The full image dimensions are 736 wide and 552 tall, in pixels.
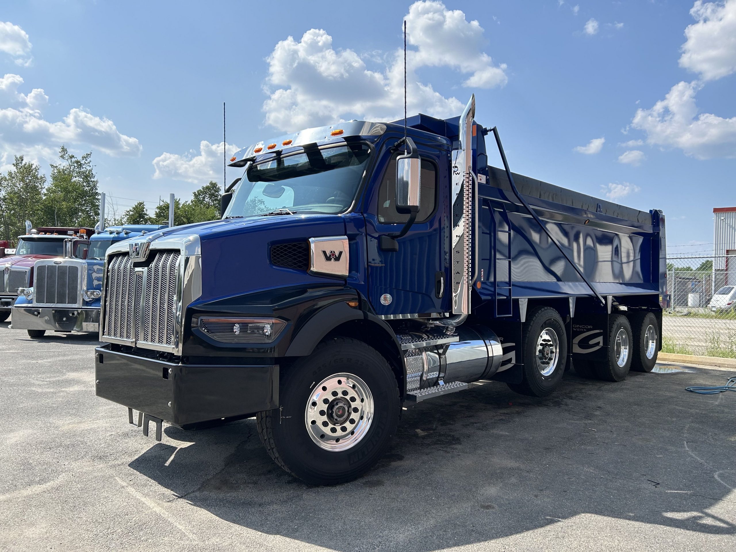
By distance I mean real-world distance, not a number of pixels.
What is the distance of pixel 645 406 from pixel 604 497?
341 centimetres

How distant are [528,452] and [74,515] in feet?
11.5

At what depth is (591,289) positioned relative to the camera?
789 centimetres

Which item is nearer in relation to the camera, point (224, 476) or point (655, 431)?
point (224, 476)

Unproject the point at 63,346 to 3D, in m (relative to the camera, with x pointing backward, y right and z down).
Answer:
(-11.29, -6.15, 1.42)

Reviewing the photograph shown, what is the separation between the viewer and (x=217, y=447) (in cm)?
494

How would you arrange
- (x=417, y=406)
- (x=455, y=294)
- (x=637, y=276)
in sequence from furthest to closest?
(x=637, y=276) → (x=417, y=406) → (x=455, y=294)

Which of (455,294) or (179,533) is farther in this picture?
(455,294)

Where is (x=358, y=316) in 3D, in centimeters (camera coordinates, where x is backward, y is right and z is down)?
(-421, -7, 30)

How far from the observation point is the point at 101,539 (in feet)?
10.4

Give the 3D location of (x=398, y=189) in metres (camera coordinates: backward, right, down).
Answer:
(-4.19, 0.23, -0.65)

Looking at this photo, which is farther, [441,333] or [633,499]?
[441,333]

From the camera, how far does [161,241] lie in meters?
4.00

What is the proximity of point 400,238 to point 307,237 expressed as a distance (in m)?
0.97

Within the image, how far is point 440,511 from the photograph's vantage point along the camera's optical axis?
359 cm

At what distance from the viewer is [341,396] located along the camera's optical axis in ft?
13.7

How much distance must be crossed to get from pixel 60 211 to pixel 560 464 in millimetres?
42954

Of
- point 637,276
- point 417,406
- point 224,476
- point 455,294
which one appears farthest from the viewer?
point 637,276

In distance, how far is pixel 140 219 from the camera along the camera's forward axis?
49.8m

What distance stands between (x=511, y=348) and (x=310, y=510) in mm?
3578

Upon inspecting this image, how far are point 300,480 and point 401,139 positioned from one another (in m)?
2.86

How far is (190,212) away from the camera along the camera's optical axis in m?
60.8

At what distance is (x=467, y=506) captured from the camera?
3.66 metres
